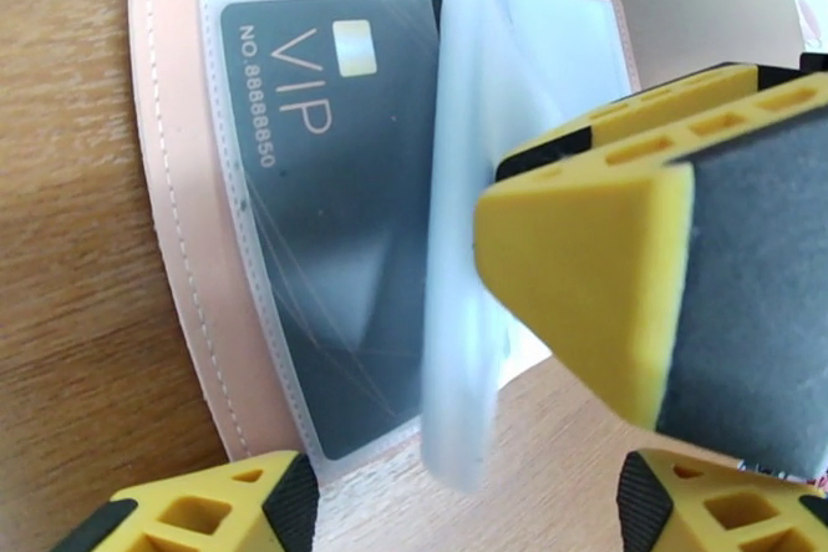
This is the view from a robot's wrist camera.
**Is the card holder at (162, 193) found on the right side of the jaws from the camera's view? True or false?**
false

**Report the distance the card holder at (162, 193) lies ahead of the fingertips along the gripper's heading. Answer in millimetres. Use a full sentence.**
Ignoring sideways offset, the card holder at (162, 193) is ahead of the fingertips along the gripper's axis by 12 millimetres.

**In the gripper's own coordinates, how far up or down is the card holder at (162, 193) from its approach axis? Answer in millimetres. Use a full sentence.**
For the arm to point straight at the card holder at (162, 193), its up/down shift in the gripper frame is 52 millimetres up.

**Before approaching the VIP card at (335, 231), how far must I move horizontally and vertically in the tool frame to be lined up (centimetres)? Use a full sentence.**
To line the gripper up with the VIP card at (335, 231) in its own frame, it should move 2.9 centimetres to the left and 3.5 centimetres up.

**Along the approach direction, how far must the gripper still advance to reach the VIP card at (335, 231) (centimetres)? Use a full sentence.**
The VIP card at (335, 231) lies ahead of the gripper tips, along the gripper axis, by 2.9 centimetres.

